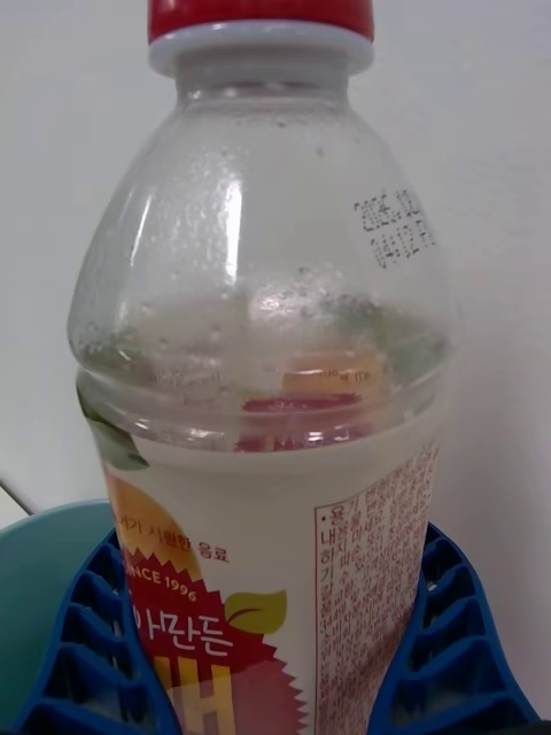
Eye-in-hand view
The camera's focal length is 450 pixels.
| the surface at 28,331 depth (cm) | 43.1 |
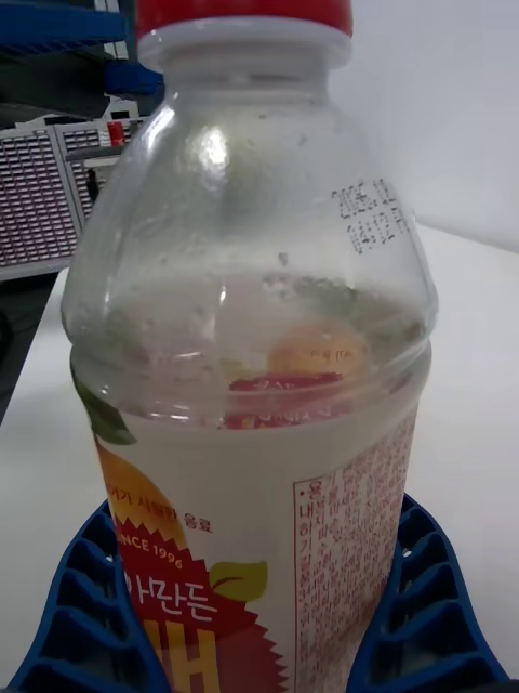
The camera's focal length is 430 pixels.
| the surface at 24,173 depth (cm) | 281.2 |
